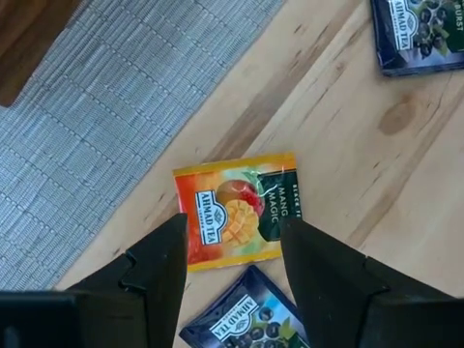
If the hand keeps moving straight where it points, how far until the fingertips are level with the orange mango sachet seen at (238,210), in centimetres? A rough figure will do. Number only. 8
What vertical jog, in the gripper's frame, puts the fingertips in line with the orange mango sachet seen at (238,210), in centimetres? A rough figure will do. down 3
